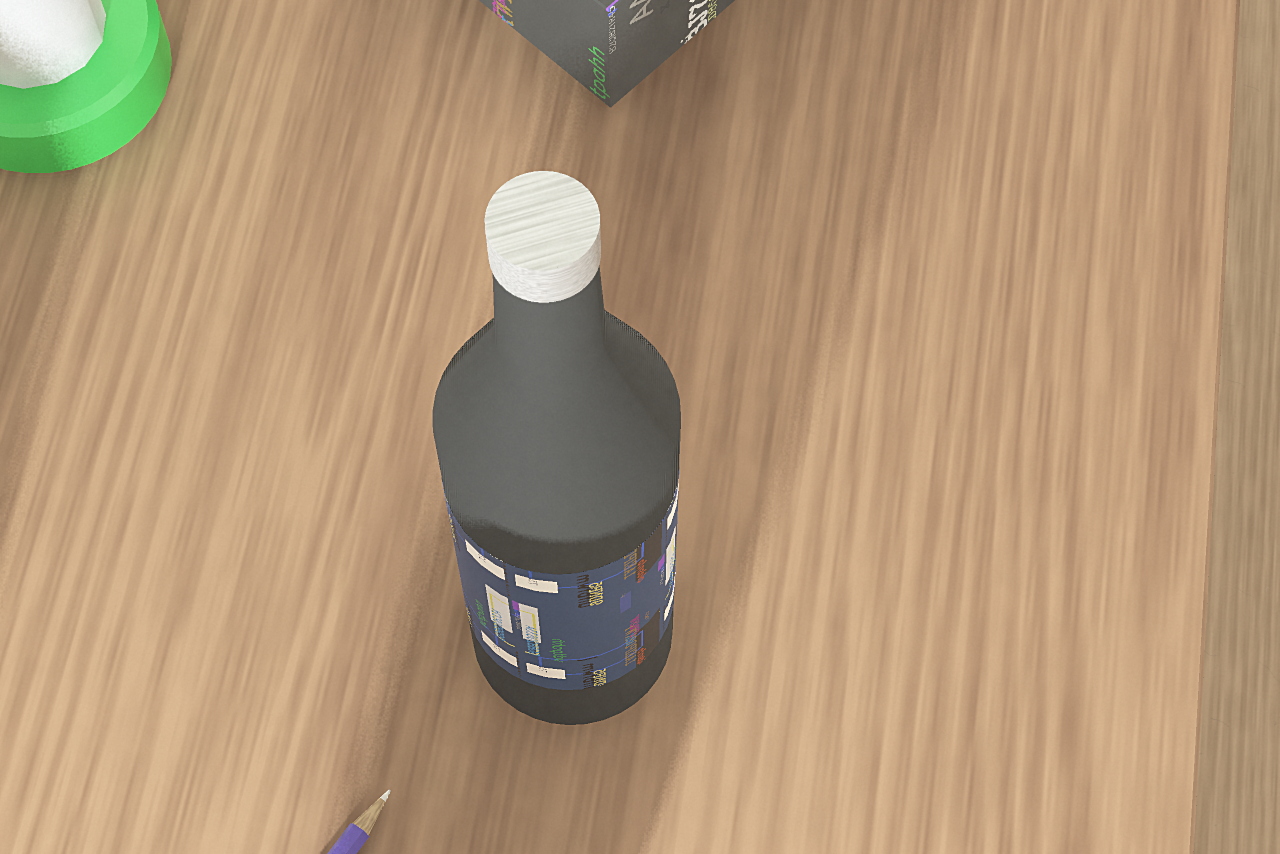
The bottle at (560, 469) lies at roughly 0.657 m from the camera.
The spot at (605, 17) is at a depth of 0.902 m.
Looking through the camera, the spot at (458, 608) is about 0.860 m away.
